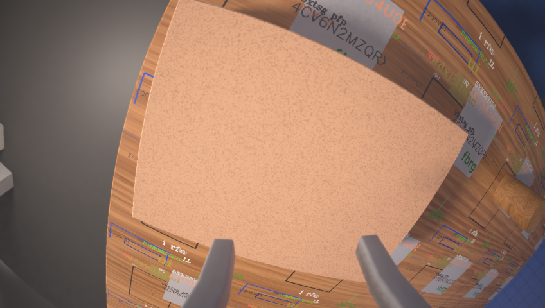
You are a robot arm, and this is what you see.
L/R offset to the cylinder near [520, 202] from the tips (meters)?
0.308 to the right
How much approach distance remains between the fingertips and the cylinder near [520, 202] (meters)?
0.069
